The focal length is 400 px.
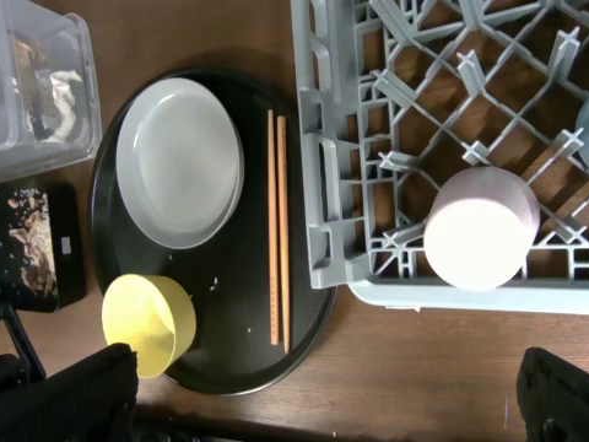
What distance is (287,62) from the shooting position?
40.2 centimetres

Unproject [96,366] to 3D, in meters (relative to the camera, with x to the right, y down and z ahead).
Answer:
(-0.040, 0.029, 0.083)

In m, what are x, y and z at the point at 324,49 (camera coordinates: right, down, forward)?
(0.023, -0.130, 0.301)

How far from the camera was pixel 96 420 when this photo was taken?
84 millimetres

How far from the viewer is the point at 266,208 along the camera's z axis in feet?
1.385

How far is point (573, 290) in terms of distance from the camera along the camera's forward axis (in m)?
0.263

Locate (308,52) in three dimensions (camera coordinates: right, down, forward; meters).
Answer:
(0.011, -0.120, 0.283)

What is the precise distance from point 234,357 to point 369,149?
0.280 meters

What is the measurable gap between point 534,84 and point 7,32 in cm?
54.0

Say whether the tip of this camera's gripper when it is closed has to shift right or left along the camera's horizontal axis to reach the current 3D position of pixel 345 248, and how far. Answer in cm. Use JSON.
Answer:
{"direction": "right", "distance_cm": 3.4}

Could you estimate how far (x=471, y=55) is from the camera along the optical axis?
225 mm

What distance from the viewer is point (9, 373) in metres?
0.356

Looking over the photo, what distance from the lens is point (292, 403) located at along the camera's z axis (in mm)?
427

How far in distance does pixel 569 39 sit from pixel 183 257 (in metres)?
0.426

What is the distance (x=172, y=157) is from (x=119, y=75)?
145 millimetres

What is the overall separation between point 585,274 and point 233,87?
36.6 centimetres

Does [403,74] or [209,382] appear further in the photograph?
[209,382]

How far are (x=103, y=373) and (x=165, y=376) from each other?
46.0 centimetres

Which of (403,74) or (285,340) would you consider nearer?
(403,74)

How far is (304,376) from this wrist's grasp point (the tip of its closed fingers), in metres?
0.348

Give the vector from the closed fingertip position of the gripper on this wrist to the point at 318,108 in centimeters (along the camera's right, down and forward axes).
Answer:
(1.1, -11.7, 19.8)

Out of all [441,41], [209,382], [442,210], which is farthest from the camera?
[209,382]

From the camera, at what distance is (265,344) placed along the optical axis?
436 mm

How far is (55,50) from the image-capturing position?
518 mm

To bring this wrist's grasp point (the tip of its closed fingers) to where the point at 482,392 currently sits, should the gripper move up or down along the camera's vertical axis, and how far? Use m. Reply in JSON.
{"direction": "down", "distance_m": 0.112}

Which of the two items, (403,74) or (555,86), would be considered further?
(403,74)

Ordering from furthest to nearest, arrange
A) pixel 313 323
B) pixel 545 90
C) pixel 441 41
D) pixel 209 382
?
pixel 209 382 → pixel 313 323 → pixel 441 41 → pixel 545 90
